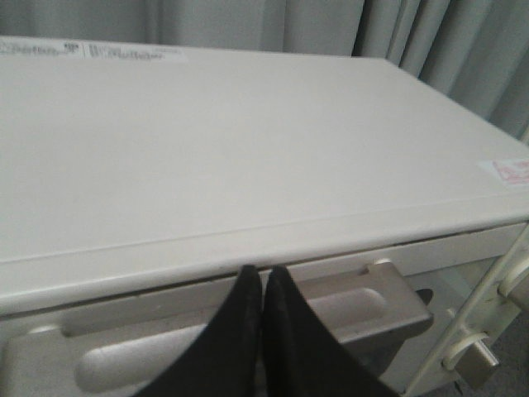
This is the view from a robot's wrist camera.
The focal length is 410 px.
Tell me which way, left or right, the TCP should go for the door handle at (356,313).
My answer: right.

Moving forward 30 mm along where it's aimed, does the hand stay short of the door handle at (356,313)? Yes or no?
No.

